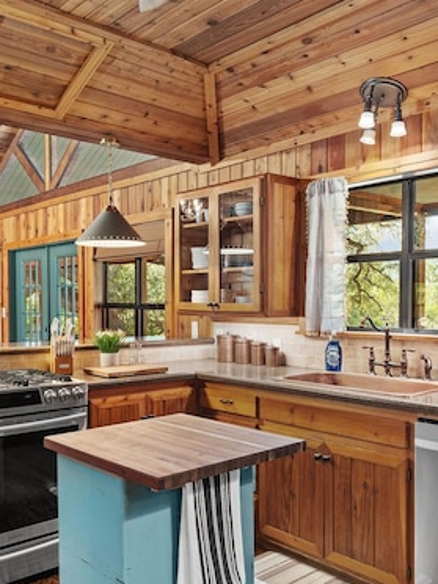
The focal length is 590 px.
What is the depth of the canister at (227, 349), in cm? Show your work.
Edge pixels: (226, 332), (226, 362)
True size ≈ 22.6 cm
Apparent size = 362 − 332 = 30 px
Distance = focal length × true size ÷ apparent size = 590 × 22.6 ÷ 30 = 444.5 cm
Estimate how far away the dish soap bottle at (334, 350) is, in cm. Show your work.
Edge pixels: (333, 334), (333, 372)
True size ≈ 23.9 cm
Apparent size = 372 − 334 = 38 px
Distance = focal length × true size ÷ apparent size = 590 × 23.9 ÷ 38 = 371.1 cm
